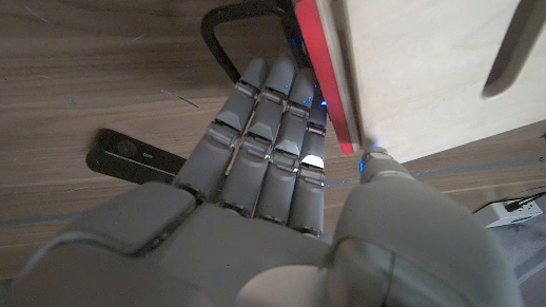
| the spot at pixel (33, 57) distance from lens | 0.203 m |
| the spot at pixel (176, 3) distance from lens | 0.186 m |
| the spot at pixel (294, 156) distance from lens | 0.116 m |
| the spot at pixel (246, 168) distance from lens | 0.107 m |
